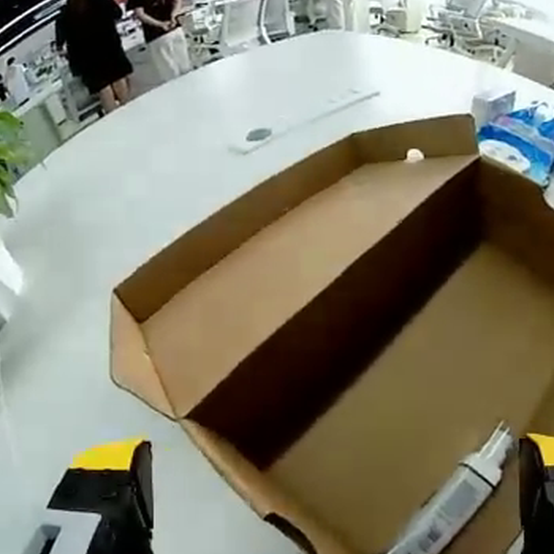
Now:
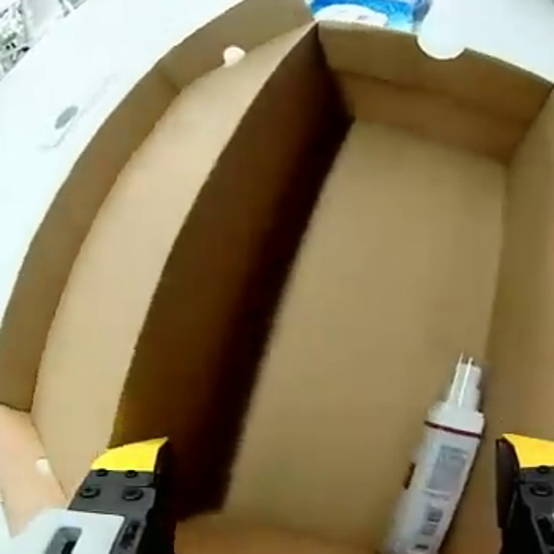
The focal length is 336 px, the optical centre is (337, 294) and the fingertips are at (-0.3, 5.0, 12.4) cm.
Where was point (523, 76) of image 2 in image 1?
out of view
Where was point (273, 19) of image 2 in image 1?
[450, 141]
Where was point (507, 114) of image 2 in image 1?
out of view
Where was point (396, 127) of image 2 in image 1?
[511, 252]
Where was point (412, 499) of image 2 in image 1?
[423, 517]
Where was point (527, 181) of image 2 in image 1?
out of view
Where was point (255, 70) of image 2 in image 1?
[431, 176]
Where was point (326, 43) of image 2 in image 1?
[481, 174]
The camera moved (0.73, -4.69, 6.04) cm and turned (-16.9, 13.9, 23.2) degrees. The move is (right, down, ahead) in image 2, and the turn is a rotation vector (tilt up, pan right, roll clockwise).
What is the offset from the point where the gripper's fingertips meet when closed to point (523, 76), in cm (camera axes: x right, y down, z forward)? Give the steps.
Match in image 1: out of view, so can't triangulate
Depth ≈ 14.4 cm
Right of the camera ≈ 10.9 cm
Down from the camera ≈ -12.8 cm
Offset = (right, down, depth) - fingertips = (10.9, -12.8, 14.4) - (-0.3, 5.0, 12.4) = (11.2, -17.8, 2.0) cm
Would the fingertips close on that exact spot? no
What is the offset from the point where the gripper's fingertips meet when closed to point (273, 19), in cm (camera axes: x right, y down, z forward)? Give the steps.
Match in image 1: (450, 141)
Lens distortion: too large to triangulate
Depth ≈ 15.8 cm
Right of the camera ≈ -4.2 cm
Down from the camera ≈ -17.6 cm
Offset = (right, down, depth) - fingertips = (-4.2, -17.6, 15.8) - (-0.3, 5.0, 12.4) = (-3.9, -22.6, 3.4) cm
Would the fingertips close on that exact spot? no
